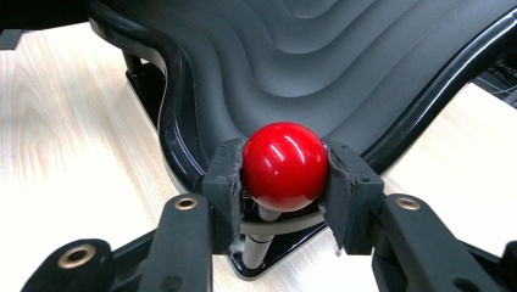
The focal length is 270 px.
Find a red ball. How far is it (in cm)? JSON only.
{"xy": [284, 151], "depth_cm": 8.8}
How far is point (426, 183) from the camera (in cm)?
27.6
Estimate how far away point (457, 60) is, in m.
0.121
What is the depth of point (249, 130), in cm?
15.1
